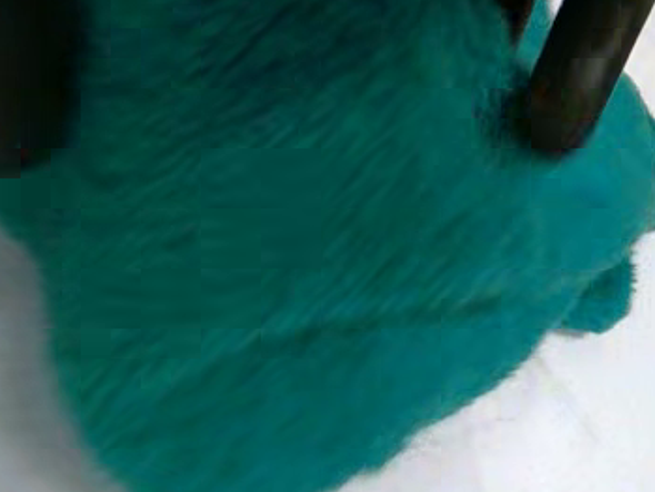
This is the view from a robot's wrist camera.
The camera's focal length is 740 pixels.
what depth is point column 575, row 370 at
28.3cm

camera to point column 363, row 483 distance pls
20.1cm

ok so point column 0, row 292 and point column 577, row 333, which one is further away from the camera in this shot
point column 577, row 333

How far back from the lens is point column 503, row 395?
25.0cm

Checking: how far is point column 603, row 477 from my camera right now?
27.8cm

how far away is point column 547, row 421 from the camera in this shot
26.3cm

Compute the norm of the vector from point column 0, row 292 to point column 603, row 477.
22.3cm

